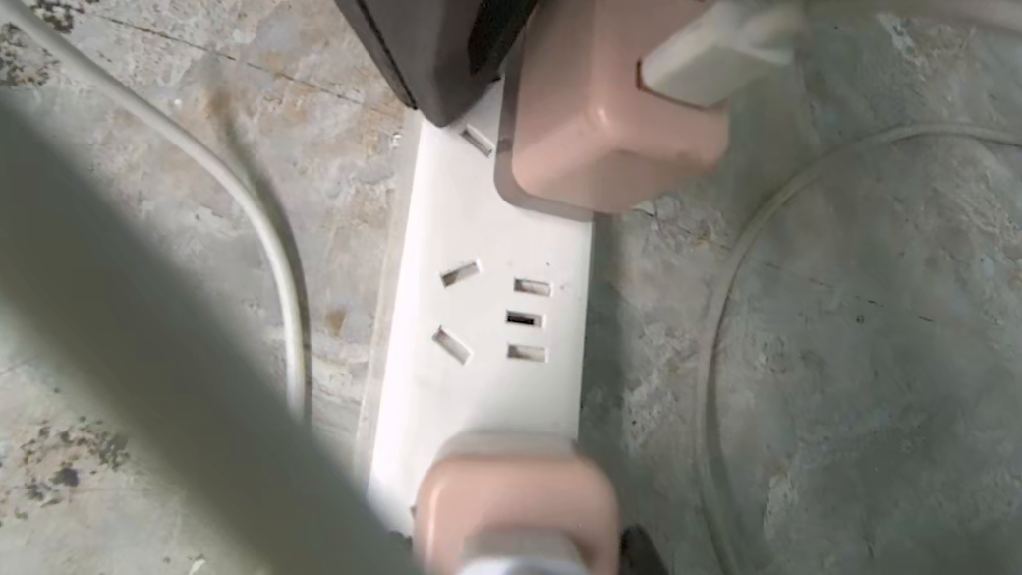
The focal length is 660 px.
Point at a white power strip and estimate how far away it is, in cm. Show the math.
Position in the image: (484, 355)
Edges: (393, 300), (584, 325)
Span in pixels = √((584 − 393)² + (325 − 300)²) = 193 px
True span ≈ 3.9 cm
Depth = focal length × true span ÷ span in pixels = 660 × 3.9 ÷ 193 = 13.3 cm
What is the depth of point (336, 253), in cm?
15.5
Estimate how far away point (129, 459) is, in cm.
13.8
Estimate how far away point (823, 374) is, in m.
0.17
